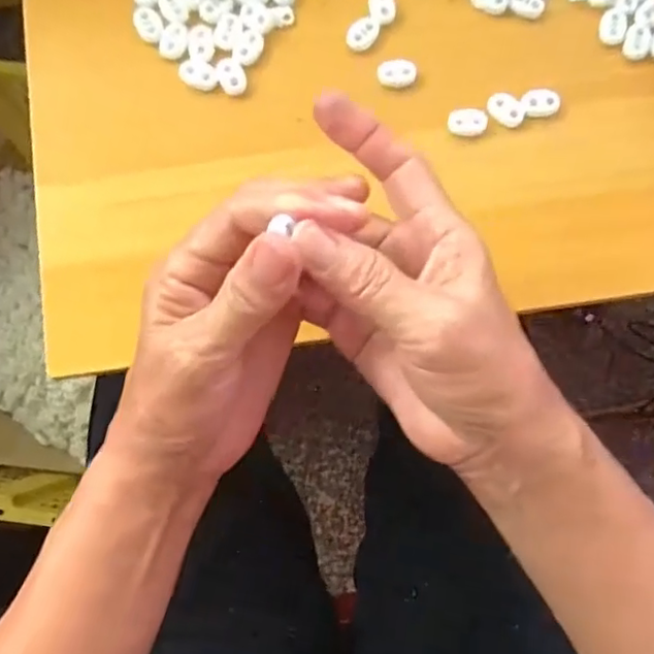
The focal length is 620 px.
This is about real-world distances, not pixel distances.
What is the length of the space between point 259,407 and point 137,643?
11.9cm

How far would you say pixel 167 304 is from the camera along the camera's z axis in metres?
0.25

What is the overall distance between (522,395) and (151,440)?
0.478ft

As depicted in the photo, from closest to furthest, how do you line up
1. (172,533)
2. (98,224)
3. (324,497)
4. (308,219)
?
(308,219) < (172,533) < (98,224) < (324,497)

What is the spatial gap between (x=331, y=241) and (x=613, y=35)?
0.878ft

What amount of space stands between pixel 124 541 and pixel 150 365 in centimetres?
8.0

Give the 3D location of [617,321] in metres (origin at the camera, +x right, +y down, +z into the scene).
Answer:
(0.415, -0.008, 0.880)

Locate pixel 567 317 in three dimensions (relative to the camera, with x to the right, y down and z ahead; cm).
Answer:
(35.7, -1.4, 91.3)

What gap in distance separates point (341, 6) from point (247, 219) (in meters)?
0.21

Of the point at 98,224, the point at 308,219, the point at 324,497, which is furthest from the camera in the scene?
the point at 324,497

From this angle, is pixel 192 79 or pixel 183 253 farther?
pixel 192 79

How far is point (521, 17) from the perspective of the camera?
0.38 meters

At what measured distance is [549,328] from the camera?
929mm

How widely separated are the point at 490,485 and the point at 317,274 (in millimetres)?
114

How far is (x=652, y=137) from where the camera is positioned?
36.6 cm

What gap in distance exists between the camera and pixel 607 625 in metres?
0.28

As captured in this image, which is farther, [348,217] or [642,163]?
[642,163]

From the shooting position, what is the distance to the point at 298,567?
1.645ft

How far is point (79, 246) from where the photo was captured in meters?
0.35

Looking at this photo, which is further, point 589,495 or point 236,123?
point 236,123

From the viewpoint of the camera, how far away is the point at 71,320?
0.34m

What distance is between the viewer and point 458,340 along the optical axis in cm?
21.6

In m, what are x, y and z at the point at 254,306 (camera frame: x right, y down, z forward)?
(-0.027, -0.007, 0.225)
